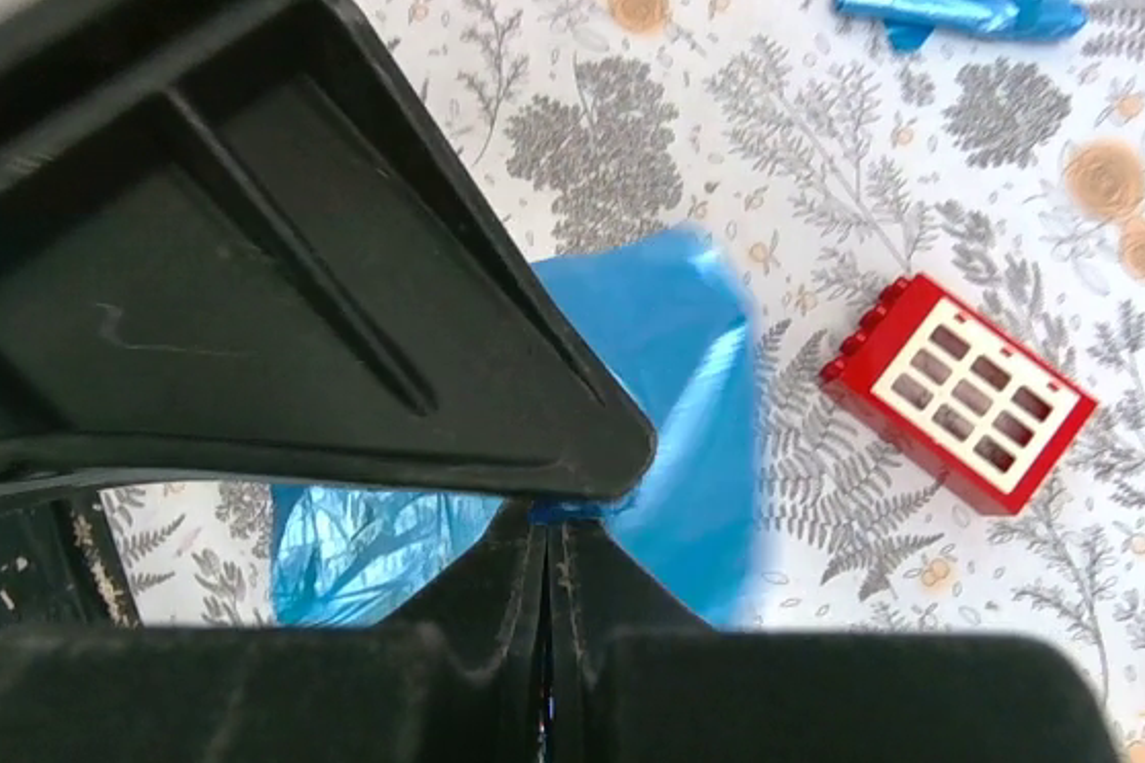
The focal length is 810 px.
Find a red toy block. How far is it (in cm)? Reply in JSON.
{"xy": [928, 372], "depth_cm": 35.4}
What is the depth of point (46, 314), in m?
0.093
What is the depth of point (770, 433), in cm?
38.7
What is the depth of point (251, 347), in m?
0.100
